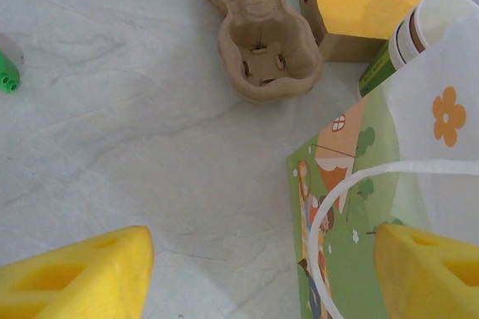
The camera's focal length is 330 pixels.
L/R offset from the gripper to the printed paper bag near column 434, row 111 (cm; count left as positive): -8.0
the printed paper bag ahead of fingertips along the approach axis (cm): 7.1
